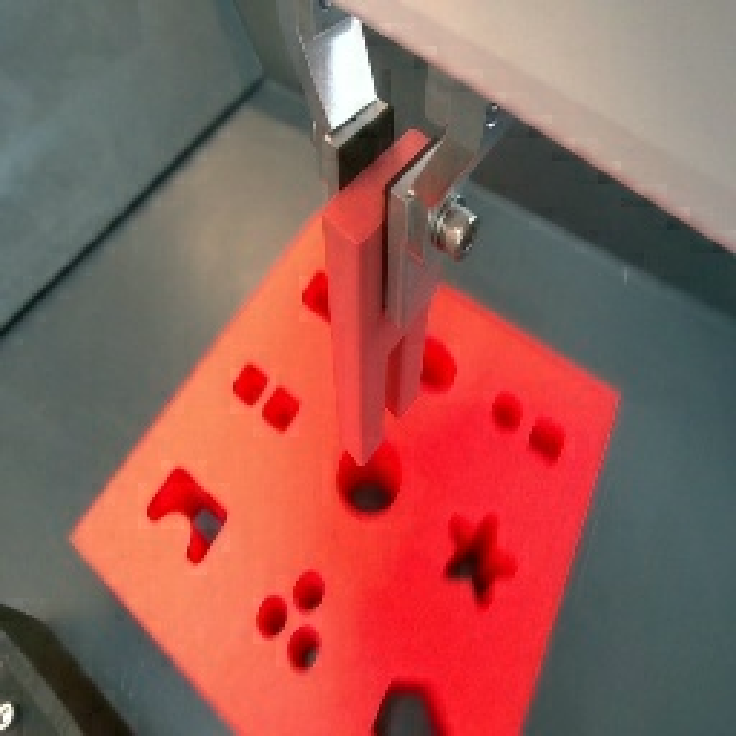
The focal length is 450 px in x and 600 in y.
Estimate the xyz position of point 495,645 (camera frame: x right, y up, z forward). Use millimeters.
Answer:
(66, -101, 215)

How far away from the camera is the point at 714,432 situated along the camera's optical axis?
316 millimetres

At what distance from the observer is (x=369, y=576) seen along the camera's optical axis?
0.752 ft

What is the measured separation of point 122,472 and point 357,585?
14.3cm

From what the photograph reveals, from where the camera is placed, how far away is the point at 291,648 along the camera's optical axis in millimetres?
219

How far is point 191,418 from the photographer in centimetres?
26.9

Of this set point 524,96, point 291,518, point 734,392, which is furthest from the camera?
point 734,392

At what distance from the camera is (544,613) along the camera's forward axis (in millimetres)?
220

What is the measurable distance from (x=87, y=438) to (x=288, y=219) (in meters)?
0.211

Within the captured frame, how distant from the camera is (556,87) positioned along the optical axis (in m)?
0.067

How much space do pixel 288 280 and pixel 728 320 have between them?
34.7cm

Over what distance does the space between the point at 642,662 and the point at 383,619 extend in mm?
159

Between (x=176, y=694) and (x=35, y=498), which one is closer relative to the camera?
(x=176, y=694)

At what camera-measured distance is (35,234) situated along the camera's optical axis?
0.368 meters

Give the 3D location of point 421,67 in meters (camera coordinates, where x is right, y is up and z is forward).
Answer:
(0.055, 0.201, 0.398)

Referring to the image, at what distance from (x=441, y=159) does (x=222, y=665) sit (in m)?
0.198

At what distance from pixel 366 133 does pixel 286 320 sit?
0.179 metres

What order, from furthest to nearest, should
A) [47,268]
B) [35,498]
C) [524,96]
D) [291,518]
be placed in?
1. [47,268]
2. [35,498]
3. [291,518]
4. [524,96]

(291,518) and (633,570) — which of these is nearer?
(291,518)

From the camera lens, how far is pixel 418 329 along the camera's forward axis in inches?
6.77

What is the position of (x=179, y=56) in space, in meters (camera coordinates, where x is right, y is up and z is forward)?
(-0.178, 0.232, 0.440)

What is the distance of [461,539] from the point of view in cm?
24.5

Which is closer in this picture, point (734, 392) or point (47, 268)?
point (734, 392)
